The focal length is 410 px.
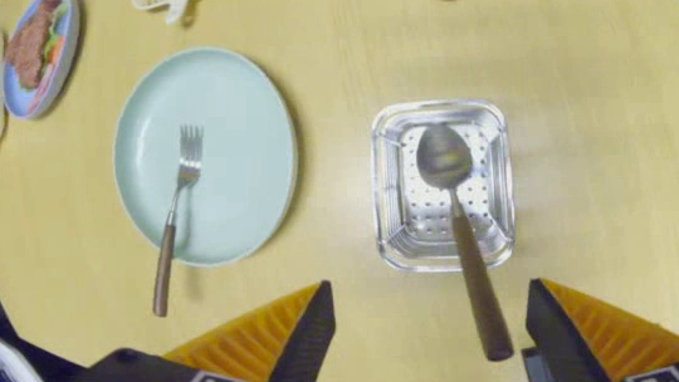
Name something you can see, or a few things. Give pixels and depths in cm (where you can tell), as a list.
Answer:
- square wire holder (392,243)
- pale green round plate (252,88): 33.2 cm

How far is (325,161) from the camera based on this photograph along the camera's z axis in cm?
32.4

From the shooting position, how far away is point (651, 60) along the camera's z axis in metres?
0.243

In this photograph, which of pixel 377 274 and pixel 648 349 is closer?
pixel 648 349

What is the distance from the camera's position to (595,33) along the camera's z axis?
0.258m

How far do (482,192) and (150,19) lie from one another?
15.99 inches

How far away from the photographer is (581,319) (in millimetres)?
100

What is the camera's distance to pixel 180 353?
0.098 meters

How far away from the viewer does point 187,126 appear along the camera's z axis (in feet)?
1.170

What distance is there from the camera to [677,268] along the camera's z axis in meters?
0.238

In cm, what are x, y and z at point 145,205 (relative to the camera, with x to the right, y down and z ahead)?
(-19.5, 2.6, 37.0)

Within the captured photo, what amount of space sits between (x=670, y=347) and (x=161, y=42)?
1.551 feet

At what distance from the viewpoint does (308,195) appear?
0.328 m

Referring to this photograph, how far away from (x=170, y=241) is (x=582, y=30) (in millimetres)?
403

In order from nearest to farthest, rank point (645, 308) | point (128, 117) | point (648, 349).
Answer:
point (648, 349)
point (645, 308)
point (128, 117)

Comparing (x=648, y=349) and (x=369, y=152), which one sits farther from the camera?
(x=369, y=152)

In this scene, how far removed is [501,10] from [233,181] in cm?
28.1

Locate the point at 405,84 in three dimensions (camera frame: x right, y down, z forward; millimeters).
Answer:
(51, -96, 306)
